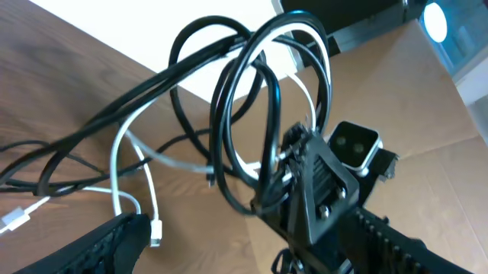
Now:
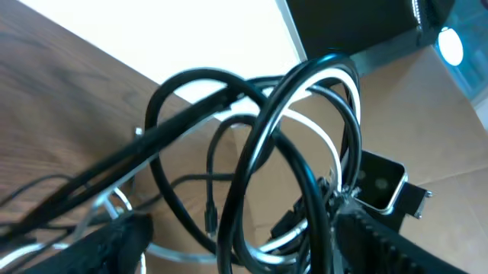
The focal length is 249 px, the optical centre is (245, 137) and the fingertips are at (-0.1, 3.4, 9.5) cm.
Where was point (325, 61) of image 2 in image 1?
[294, 13]
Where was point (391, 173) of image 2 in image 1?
[366, 138]
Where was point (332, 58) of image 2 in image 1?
[301, 13]
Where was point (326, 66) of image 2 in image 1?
[295, 19]
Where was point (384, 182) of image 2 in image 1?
[361, 146]
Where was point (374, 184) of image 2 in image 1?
[352, 148]
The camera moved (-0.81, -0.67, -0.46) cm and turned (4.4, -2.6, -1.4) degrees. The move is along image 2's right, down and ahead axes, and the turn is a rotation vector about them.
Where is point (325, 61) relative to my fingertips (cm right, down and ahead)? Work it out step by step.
In image 1: (294, 13)
Lens distortion: small
Corrected for the turn = (294, 13) rotated by (-4.4, 2.6, 1.4) degrees = (307, 36)
Parallax in y = 36 − 61 = -25 px
Pixels from centre = 36 − 137 = -101 px
Depth = (focal length × move down − pixels from centre × move ahead) ÷ parallax = (249 × (-0.67) − (-101) × (-0.46)) ÷ (-25) = (-166.83 − 46.46) ÷ (-25) = -213.29 ÷ (-25) = 8.5 cm
Right of the camera = (x − centre x) × depth ÷ focal length = (325 − 245) × 8.5 ÷ 249 = 2.7 cm
Down from the camera = (y − centre y) × depth ÷ focal length = (61 − 137) × 8.5 ÷ 249 = -2.6 cm
From the fingertips = (right, down, depth) − fingertips = (2.7, -2.6, 8.5) − (-0.1, 3.4, 9.5) = (2.8, -6.0, -1.0) cm
Is that point where the fingertips would close? no
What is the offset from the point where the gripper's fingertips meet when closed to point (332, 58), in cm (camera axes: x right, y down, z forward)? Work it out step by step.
In image 1: (301, 13)
Lens distortion: small
Corrected for the turn = (301, 13) rotated by (-4.4, 2.6, 1.4) degrees = (314, 36)
Parallax in y = 36 − 58 = -22 px
Pixels from centre = 36 − 137 = -101 px
Depth = (focal length × move down − pixels from centre × move ahead) ÷ parallax = (249 × (-0.67) − (-101) × (-0.46)) ÷ (-22) = (-166.83 − 46.46) ÷ (-22) = -213.29 ÷ (-22) = 9.7 cm
Right of the camera = (x − centre x) × depth ÷ focal length = (332 − 245) × 9.7 ÷ 249 = 3.4 cm
Down from the camera = (y − centre y) × depth ÷ focal length = (58 − 137) × 9.7 ÷ 249 = -3.1 cm
From the fingertips = (right, down, depth) − fingertips = (3.4, -3.1, 9.7) − (-0.1, 3.4, 9.5) = (3.5, -6.5, 0.2) cm
Is that point where the fingertips would close? no
